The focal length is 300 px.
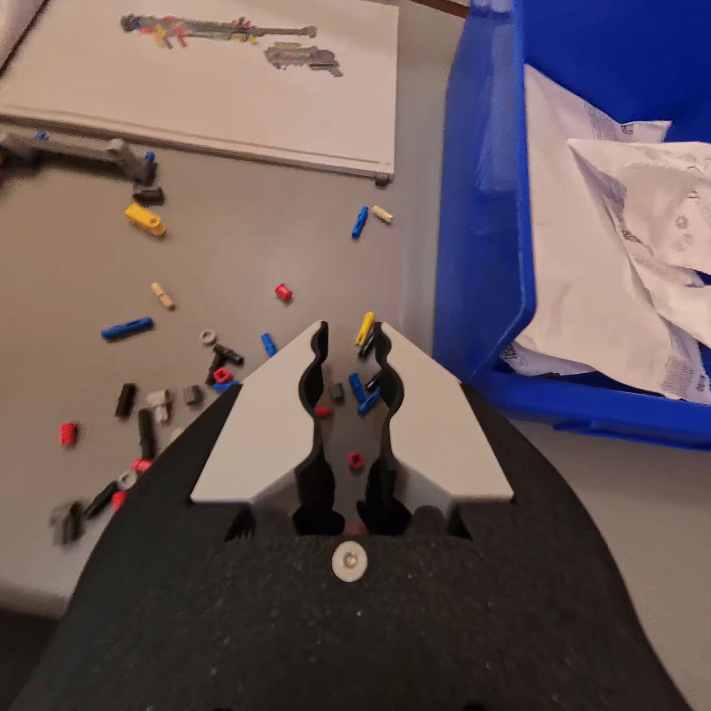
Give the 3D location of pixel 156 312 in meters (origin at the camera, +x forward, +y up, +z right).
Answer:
(0.168, 0.024, -0.112)

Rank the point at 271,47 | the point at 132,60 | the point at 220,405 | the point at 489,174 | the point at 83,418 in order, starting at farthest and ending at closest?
the point at 271,47
the point at 132,60
the point at 83,418
the point at 489,174
the point at 220,405

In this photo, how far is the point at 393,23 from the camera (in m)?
0.26

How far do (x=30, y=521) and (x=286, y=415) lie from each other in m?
0.15

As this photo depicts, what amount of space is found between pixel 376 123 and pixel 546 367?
214 millimetres

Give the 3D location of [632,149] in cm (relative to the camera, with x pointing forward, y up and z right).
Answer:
(16.9, 11.7, 15.7)

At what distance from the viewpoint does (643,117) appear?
0.26 meters

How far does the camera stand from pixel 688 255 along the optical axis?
17.4cm

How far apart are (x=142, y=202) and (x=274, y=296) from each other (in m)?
0.10

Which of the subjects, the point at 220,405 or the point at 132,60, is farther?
the point at 132,60

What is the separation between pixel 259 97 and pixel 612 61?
0.27 m

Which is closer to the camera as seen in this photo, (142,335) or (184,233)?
(142,335)

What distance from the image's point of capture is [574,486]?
0.553 ft

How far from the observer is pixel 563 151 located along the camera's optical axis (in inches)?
7.69

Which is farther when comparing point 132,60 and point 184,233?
point 132,60

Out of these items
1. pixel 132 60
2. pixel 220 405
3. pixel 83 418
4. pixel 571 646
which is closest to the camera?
pixel 571 646

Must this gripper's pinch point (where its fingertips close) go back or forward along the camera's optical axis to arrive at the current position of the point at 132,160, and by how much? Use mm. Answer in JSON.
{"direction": "forward", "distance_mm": 23}

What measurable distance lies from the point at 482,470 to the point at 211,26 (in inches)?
14.07

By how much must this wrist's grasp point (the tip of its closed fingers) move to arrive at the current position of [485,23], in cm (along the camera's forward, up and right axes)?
(0.5, 16.0, 6.9)

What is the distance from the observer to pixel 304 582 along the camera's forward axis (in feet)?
0.15

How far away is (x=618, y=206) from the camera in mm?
198

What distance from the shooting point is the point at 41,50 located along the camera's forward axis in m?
0.20

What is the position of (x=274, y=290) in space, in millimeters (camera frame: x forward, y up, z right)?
(181, 39, -49)

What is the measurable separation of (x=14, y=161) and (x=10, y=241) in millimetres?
56

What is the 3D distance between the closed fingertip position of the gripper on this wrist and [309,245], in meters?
0.07

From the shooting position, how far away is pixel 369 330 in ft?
0.59

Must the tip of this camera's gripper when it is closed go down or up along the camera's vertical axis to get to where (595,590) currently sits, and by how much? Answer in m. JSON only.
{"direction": "down", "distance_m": 0.054}
